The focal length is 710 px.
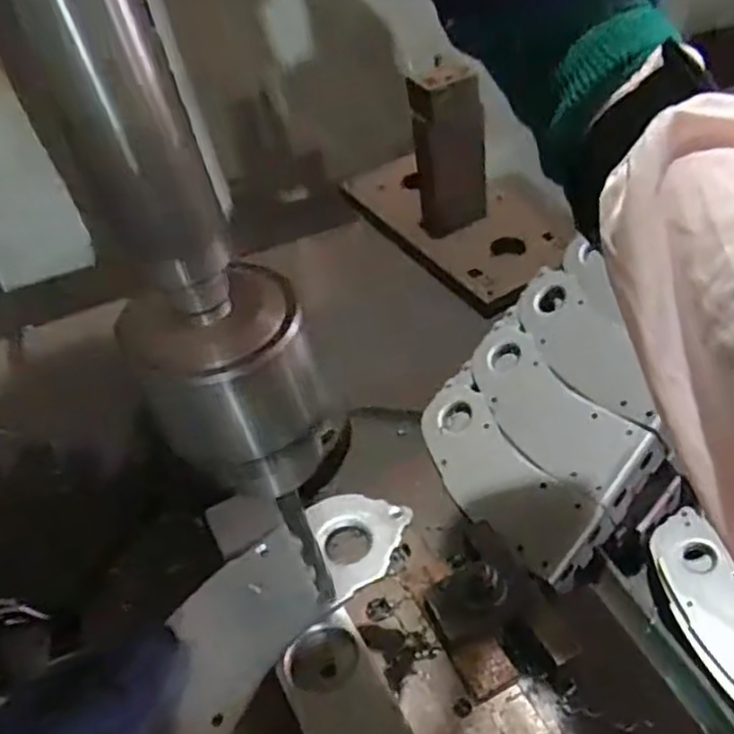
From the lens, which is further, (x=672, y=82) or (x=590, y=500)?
(x=590, y=500)

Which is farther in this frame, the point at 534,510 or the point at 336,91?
the point at 336,91

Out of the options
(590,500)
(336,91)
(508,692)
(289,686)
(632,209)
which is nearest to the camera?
(632,209)

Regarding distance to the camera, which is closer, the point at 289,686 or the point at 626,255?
the point at 626,255

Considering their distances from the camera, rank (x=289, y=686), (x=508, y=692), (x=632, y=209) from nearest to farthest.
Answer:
(x=632, y=209), (x=289, y=686), (x=508, y=692)

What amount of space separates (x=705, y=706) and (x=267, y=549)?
0.944 feet

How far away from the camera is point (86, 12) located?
0.164 m

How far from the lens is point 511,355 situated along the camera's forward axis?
558 millimetres

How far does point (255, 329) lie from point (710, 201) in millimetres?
144

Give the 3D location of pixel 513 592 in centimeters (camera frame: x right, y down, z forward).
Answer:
(8.8, 13.6, 40.5)

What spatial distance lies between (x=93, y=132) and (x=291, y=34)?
1033mm

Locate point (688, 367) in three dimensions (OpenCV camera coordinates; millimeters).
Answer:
(109, 0, 229)

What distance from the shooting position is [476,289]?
0.759 metres

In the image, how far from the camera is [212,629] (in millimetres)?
326

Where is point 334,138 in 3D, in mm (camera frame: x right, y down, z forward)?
(-35, -340, 1208)

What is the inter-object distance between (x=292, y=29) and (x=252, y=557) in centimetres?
95.0

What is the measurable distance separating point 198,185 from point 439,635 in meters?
0.301

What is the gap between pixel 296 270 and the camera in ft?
2.715

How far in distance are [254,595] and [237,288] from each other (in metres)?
0.172

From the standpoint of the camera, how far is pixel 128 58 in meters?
0.171

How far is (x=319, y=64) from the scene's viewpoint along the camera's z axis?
114.5 cm

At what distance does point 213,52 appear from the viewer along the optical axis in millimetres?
1169

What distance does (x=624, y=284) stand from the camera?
9.23 inches
